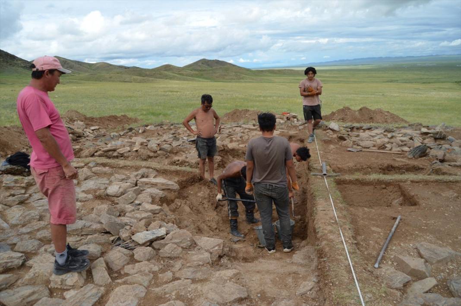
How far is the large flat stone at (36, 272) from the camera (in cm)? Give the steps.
Opposite edges: (21, 279), (49, 279)
Real size ≈ 31.8 cm
Size in pixels = 49 − 21 = 28 px
Focal length ≈ 360 px
Depth = focal length × real size ÷ size in pixels = 360 × 31.8 ÷ 28 = 408.9 cm
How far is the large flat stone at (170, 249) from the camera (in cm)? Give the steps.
Opposite edges: (158, 251), (181, 253)
Real size ≈ 31.1 cm
Size in pixels = √((181 − 158)² + (253 − 251)²) = 23 px
Depth = focal length × real size ÷ size in pixels = 360 × 31.1 ÷ 23 = 486.8 cm
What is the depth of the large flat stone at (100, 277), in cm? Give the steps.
Opposite edges: (99, 266), (103, 286)
Real size ≈ 22.8 cm
Size in pixels = √((103 − 99)² + (286 − 266)²) = 20 px
Depth = focal length × real size ÷ size in pixels = 360 × 22.8 ÷ 20 = 410.4 cm
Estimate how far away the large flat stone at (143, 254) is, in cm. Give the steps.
Opposite edges: (133, 255), (155, 252)
Real size ≈ 29.0 cm
Size in pixels = √((155 − 133)² + (255 − 252)²) = 22 px
Depth = focal length × real size ÷ size in pixels = 360 × 29.0 ÷ 22 = 474.5 cm
